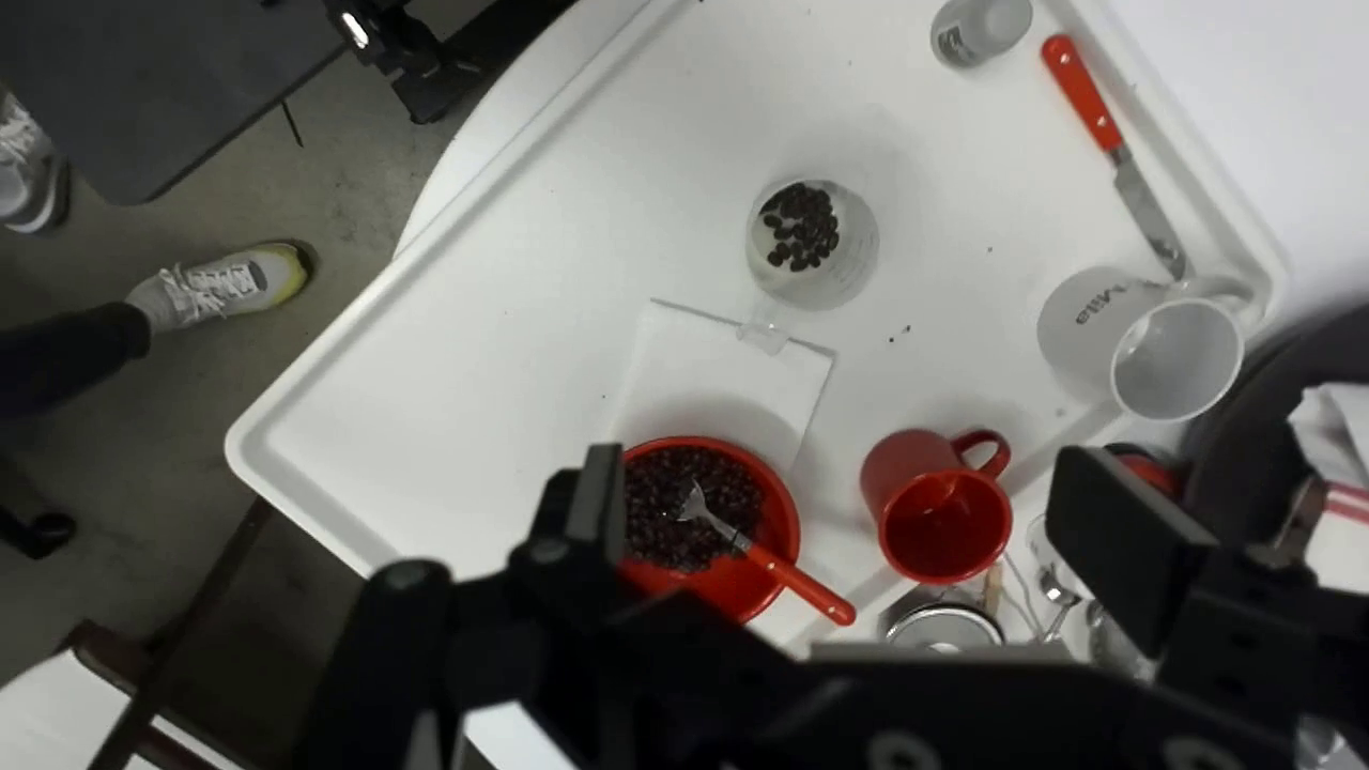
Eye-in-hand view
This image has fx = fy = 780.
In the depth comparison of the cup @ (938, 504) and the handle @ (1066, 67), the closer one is the handle.
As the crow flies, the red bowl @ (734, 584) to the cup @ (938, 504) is 0.172 m.
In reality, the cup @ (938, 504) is 0.094 m wide.
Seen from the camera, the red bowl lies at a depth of 0.628 m.
